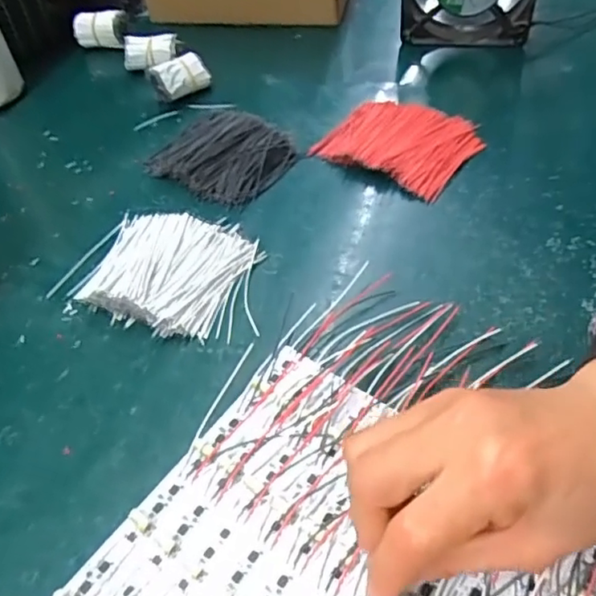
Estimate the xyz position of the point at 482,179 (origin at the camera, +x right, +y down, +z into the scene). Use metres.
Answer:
(0.139, -0.089, 0.436)

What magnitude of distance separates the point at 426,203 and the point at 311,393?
0.593 ft

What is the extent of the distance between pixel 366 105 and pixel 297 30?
0.577 feet

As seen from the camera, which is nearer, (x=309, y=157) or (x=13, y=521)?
(x=13, y=521)

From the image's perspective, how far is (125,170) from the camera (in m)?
0.487

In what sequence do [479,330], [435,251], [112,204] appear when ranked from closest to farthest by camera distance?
[479,330], [435,251], [112,204]

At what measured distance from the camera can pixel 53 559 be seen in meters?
0.283

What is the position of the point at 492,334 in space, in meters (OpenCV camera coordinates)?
(0.113, 0.021, 0.335)

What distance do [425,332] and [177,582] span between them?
0.618 feet

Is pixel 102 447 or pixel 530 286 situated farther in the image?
pixel 530 286

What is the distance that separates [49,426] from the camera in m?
0.334

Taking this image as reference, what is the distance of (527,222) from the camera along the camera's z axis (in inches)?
15.65

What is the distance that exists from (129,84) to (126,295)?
314mm

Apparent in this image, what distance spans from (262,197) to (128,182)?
11.6cm

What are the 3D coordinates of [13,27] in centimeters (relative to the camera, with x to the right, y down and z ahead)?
(-30.8, -29.3, 62.6)

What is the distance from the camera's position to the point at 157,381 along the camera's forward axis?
13.81 inches

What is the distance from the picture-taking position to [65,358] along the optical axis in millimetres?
367

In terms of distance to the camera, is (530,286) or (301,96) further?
(301,96)

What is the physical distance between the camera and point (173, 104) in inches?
21.71

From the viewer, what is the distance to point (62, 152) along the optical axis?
0.516 m

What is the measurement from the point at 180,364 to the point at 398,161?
22.4 centimetres

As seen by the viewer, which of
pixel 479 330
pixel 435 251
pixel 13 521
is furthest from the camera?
pixel 435 251

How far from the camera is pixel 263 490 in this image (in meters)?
0.290
